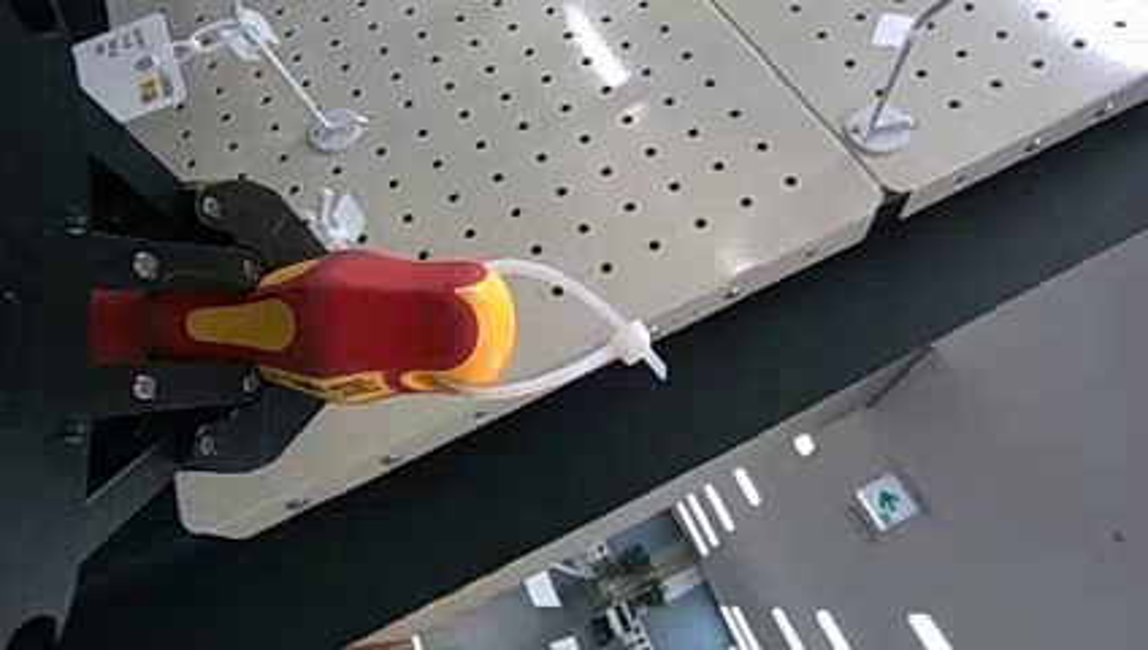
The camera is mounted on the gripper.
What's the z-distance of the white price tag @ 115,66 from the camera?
I'd say 297 mm.
